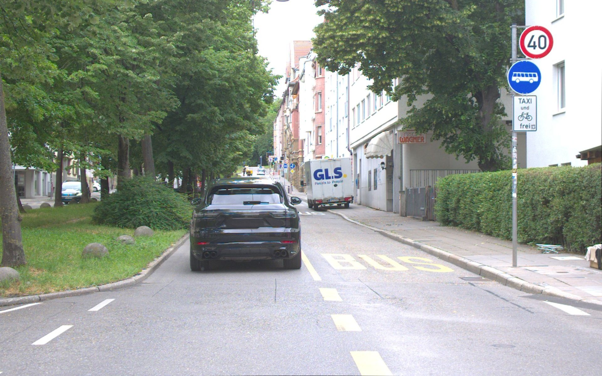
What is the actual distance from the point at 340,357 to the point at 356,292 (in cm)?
611

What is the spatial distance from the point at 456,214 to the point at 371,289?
19.8m

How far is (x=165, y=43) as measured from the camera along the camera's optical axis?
28.1m

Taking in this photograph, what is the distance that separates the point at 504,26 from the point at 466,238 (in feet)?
37.4

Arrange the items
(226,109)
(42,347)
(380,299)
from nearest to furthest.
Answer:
(42,347), (380,299), (226,109)

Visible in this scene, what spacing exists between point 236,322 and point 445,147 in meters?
37.9

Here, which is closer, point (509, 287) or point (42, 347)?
point (42, 347)

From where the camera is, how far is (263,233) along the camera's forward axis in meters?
17.9

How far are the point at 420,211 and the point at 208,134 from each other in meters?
9.52

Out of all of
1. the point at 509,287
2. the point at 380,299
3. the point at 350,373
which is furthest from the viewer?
the point at 509,287

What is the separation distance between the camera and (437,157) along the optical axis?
49034 millimetres

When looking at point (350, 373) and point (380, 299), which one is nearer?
point (350, 373)

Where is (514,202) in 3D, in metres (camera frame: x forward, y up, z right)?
(26.76, -0.46, 5.36)

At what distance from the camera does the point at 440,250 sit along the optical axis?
80.6ft

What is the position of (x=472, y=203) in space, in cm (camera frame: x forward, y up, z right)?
(3232, -57, 523)

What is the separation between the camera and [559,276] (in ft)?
57.5

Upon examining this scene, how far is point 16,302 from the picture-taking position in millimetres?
14307

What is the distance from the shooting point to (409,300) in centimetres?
1476

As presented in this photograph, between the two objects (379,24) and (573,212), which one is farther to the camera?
(379,24)

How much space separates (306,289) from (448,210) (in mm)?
20609

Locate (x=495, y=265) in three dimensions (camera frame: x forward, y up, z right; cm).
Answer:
(2004, -151, 366)

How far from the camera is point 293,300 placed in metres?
14.4

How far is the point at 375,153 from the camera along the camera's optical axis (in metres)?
59.3
